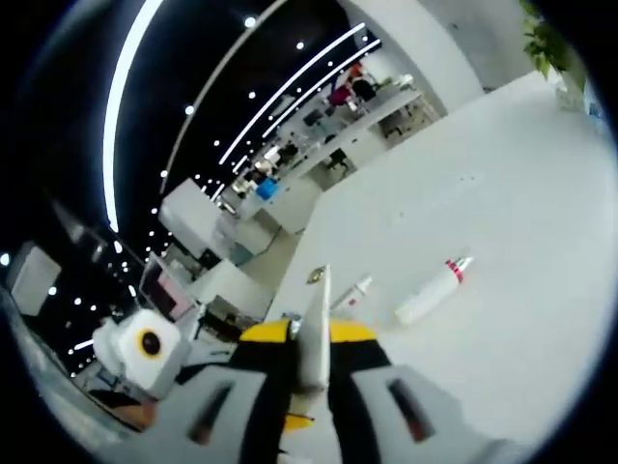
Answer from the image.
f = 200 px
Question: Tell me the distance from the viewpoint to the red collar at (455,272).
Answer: 246 millimeters

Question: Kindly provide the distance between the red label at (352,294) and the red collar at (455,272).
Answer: 216 millimeters

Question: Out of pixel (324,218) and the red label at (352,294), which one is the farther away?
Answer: pixel (324,218)

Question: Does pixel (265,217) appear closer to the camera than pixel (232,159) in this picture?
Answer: yes

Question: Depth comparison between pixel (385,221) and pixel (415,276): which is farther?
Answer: pixel (385,221)

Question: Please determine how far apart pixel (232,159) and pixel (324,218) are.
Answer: 5400 millimeters

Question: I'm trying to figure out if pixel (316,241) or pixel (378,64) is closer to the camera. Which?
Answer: pixel (316,241)

